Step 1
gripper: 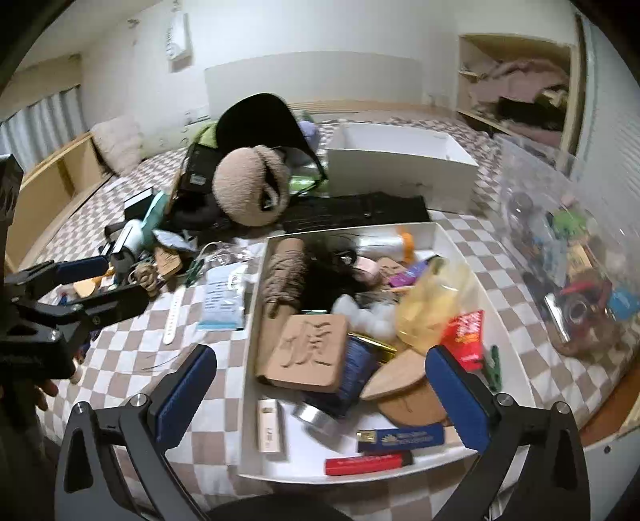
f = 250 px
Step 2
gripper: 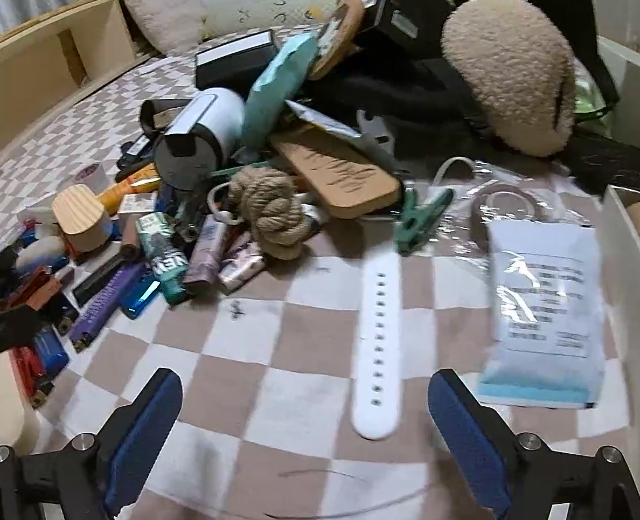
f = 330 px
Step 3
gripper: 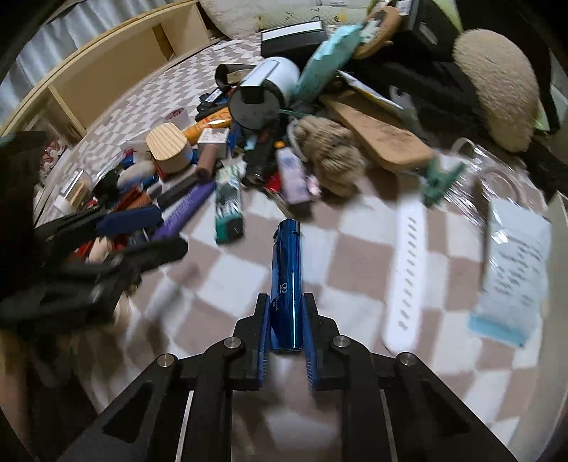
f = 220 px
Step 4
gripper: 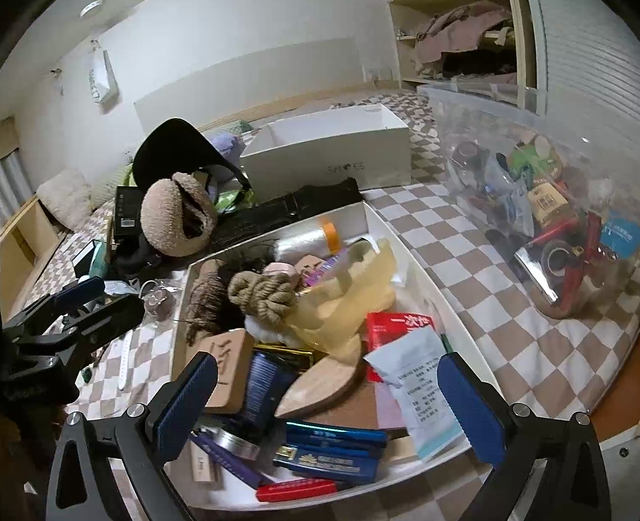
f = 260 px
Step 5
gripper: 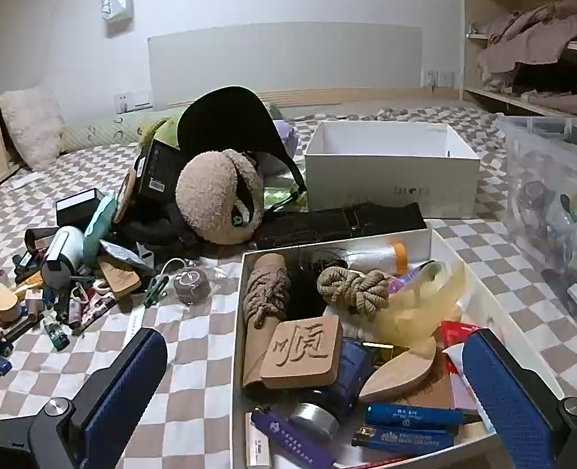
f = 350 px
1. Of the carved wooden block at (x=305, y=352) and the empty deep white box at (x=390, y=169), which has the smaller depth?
the carved wooden block
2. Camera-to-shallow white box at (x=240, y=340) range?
34.1 cm
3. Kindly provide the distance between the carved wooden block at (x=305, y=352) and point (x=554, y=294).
35.7 cm
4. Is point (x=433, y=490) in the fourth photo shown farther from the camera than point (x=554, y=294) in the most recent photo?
nope
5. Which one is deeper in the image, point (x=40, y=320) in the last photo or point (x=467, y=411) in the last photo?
point (x=40, y=320) in the last photo
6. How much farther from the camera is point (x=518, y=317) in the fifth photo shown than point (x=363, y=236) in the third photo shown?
21.1 cm
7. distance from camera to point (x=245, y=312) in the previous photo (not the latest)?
22.9 cm
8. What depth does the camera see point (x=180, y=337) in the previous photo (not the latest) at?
25.6 cm
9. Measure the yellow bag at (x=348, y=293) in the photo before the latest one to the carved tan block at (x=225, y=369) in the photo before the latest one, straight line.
12.4 cm
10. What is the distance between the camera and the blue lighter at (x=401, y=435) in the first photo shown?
17.5 cm
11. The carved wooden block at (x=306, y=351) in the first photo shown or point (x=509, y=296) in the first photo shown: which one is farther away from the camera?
point (x=509, y=296) in the first photo shown
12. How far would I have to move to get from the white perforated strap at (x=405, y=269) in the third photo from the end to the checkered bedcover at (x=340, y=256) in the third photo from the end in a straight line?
4.2 cm
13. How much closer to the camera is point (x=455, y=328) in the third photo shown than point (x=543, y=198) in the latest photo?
30.9 cm
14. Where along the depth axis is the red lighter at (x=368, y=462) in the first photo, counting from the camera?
16.7 cm
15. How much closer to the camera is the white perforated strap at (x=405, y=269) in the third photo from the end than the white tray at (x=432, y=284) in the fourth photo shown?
10.1 cm
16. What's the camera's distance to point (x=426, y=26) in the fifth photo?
127.9 cm
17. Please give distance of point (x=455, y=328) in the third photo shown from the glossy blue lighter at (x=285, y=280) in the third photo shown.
10.8 cm
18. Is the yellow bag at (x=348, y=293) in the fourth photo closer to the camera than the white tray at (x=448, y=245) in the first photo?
yep
